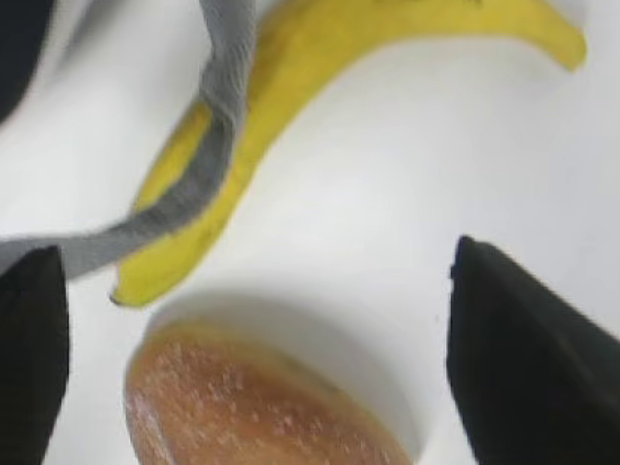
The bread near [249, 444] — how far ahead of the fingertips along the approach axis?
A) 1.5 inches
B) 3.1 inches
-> B
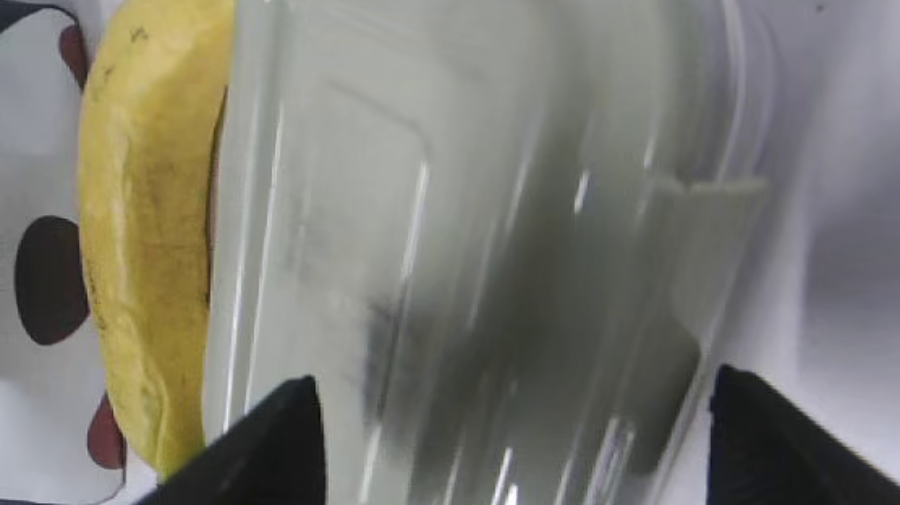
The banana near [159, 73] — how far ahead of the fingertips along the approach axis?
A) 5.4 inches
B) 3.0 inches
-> A
